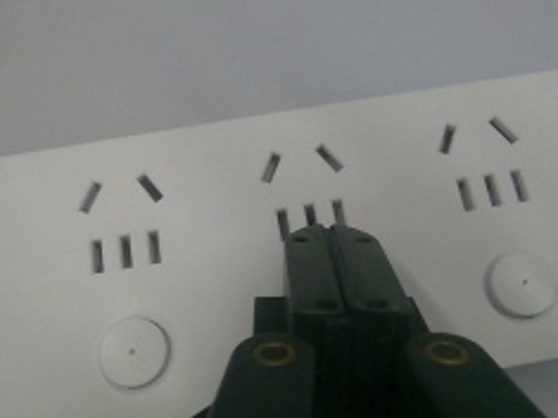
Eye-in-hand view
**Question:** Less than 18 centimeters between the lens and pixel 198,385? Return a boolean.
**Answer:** true

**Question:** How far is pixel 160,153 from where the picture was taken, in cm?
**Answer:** 12 centimeters

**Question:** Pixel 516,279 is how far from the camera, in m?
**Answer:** 0.11 meters

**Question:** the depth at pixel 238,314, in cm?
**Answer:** 11 centimeters

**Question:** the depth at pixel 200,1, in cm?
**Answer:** 18 centimeters

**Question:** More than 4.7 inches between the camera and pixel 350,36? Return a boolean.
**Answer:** true

